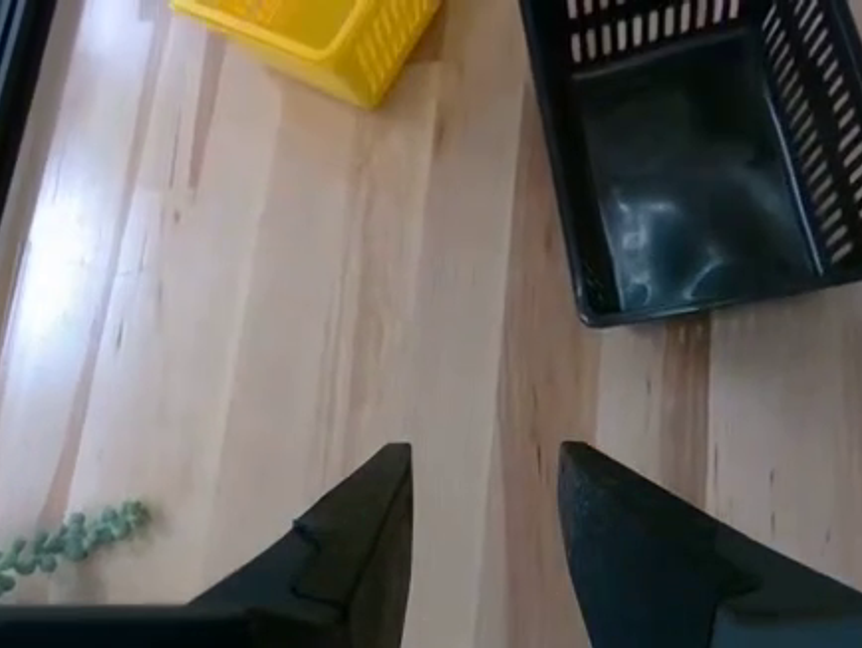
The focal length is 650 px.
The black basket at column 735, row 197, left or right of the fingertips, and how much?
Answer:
12.1 cm right.
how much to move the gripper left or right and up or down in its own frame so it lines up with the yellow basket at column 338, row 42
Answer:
5.4 cm left, then 9.3 cm up.
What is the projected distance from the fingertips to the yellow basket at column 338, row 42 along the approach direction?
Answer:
22.3 cm.
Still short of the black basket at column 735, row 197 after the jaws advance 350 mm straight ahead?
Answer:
No.
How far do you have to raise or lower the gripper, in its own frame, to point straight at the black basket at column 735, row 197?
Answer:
2.8 cm up.
